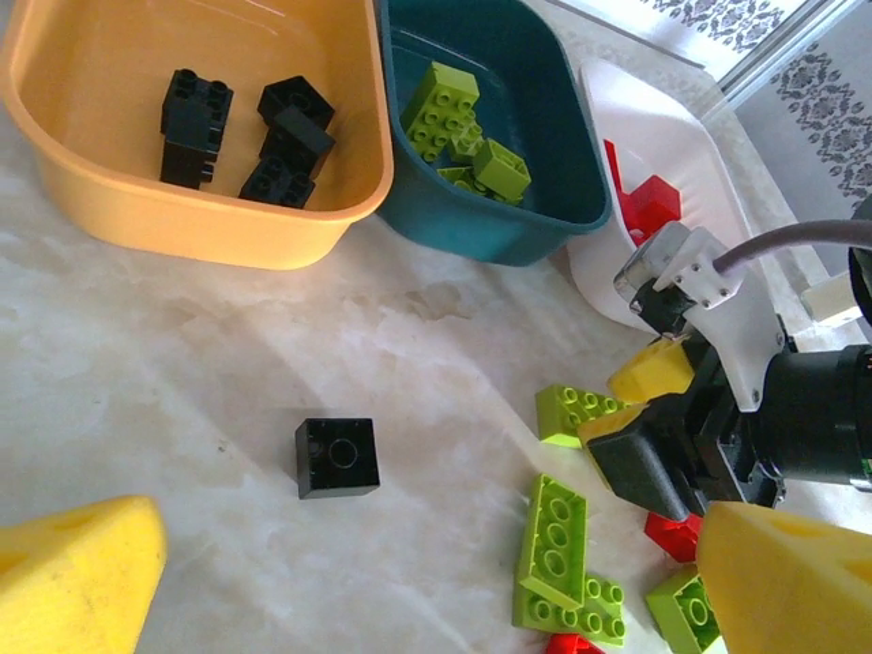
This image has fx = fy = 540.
Would nudging the red lego at (x=676, y=537) a little to the left in the camera's view make the gap between the red lego at (x=676, y=537) and the gripper larger or smaller?
A: smaller
B: larger
A: smaller
Relative to the red lego at (x=676, y=537), is a rightward gripper move in the camera view a move toward or away from it?
A: toward
B: away from
A: toward
Which side edge, right or left, could the orange-yellow tray at (x=89, y=64) reach with the shorter sideways trip?
A: right
B: left
B: left
